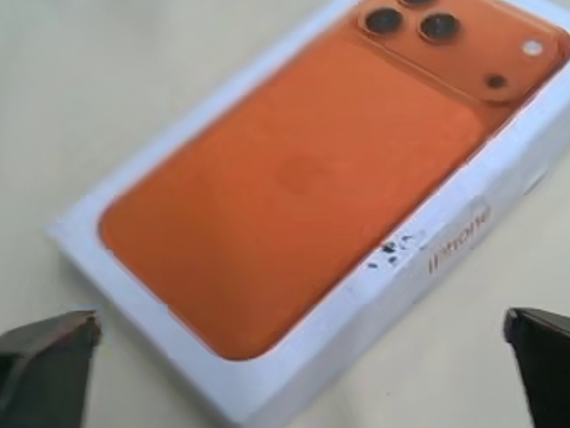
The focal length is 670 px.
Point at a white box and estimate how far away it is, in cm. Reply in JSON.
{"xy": [255, 394], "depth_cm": 17.0}
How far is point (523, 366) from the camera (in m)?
0.100
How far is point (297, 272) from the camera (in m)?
0.185
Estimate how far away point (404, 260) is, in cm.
18.3
